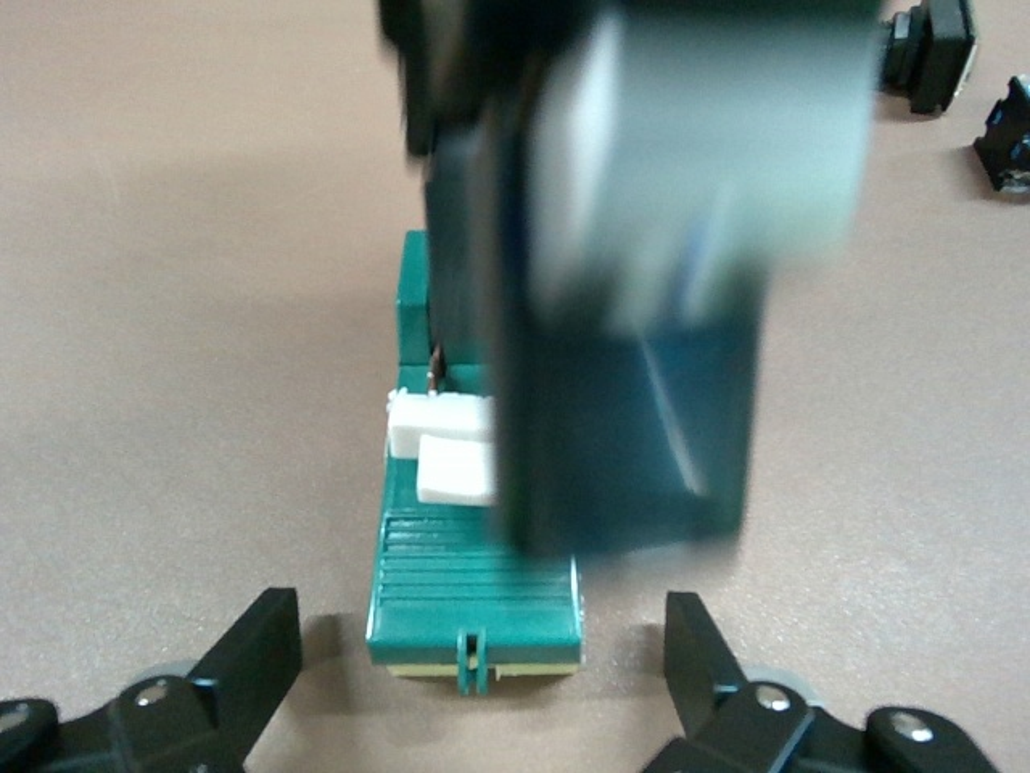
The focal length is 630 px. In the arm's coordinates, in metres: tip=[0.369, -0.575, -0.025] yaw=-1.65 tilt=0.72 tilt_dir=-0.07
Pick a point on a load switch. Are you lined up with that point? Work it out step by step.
Load switch: at (475, 556)
Where the gripper would land if lowered straight down: (480, 629)
Error right in the picture: about 0.002 m
Error up in the picture: about 0.002 m
Picture right, in the arm's axes = (cos(yaw), sin(yaw)) = (cos(-1.65), sin(-1.65)) = (-0.079, -0.997)
Picture up, in the arm's axes = (-sin(yaw), cos(yaw)) = (0.997, -0.079)
Move = error right * picture right + error up * picture up = 0.002 * (-0.079, -0.997) + 0.002 * (0.997, -0.079) = (0.002, -0.002) m
Target = tip + move = (0.369, -0.575) + (0.002, -0.002) = (0.371, -0.577) m
Length of the move = sqrt(0.002^2 + (-0.002)^2) = 0.003 m
Lined up (within 0.02 m)? 0.003 < 0.02, so yes
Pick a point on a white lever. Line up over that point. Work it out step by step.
White lever: at (443, 450)
Where the gripper would land if lowered straight down: (480, 629)
Error right in the picture: about -0.005 m
Error up in the picture: about 0.020 m
Picture right, in the arm's axes = (cos(yaw), sin(yaw)) = (cos(-1.65), sin(-1.65)) = (-0.079, -0.997)
Picture up, in the arm's axes = (-sin(yaw), cos(yaw)) = (0.997, -0.079)
Move = error right * picture right + error up * picture up = -0.005 * (-0.079, -0.997) + 0.020 * (0.997, -0.079) = (0.020, 0.003) m
Target = tip + move = (0.369, -0.575) + (0.020, 0.003) = (0.389, -0.572) m
Length of the move = sqrt(0.020^2 + 0.003^2) = 0.02022 m
Already lined up (within 0.02 m)? 0.02022 >= 0.02, so no
